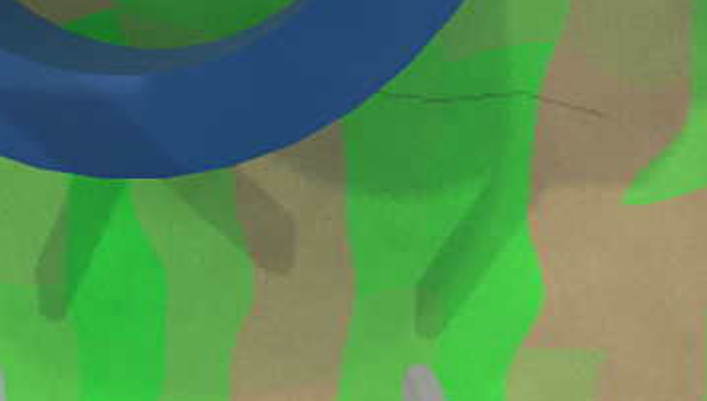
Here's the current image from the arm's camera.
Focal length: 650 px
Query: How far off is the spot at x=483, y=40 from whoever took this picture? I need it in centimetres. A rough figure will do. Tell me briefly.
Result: 11 cm.
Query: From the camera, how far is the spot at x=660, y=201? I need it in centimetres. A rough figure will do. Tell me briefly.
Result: It's about 12 cm away.
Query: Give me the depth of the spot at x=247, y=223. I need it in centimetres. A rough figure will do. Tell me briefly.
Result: About 12 cm from the camera.
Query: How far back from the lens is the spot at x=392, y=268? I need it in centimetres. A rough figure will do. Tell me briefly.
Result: 12 cm from the camera.
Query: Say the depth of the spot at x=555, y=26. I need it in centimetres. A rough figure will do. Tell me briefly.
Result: Somewhere near 11 cm.
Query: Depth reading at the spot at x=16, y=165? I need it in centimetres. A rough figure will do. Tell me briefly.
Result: Close to 11 cm.
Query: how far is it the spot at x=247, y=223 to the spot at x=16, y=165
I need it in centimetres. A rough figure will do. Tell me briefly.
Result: Roughly 4 cm in a straight line.
